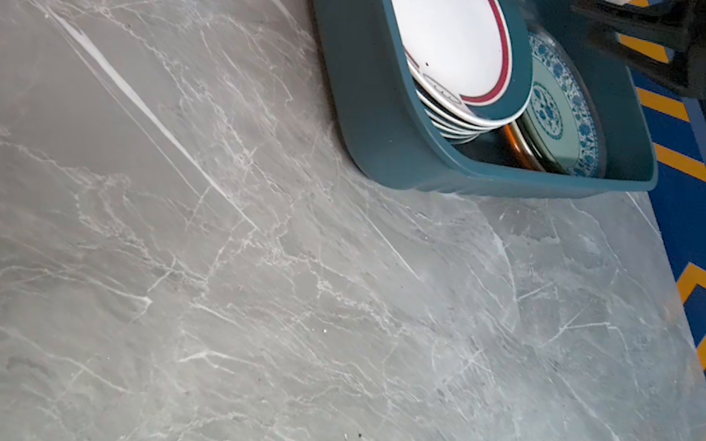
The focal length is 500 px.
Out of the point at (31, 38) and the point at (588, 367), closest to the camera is the point at (31, 38).
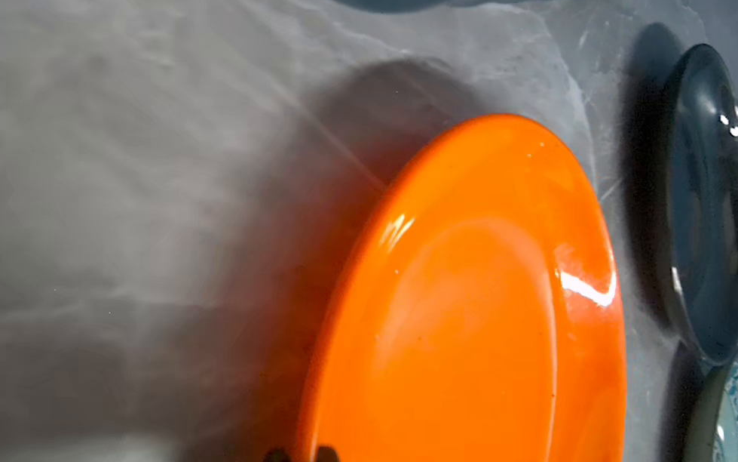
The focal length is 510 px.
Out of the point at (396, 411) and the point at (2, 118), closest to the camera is the point at (2, 118).
